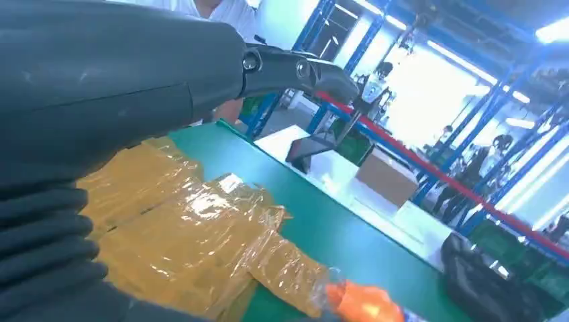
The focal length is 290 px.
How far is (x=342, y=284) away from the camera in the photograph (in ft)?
1.223

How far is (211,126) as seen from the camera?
721 millimetres

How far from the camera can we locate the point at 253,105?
234.3 centimetres

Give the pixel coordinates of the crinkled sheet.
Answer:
(188,234)
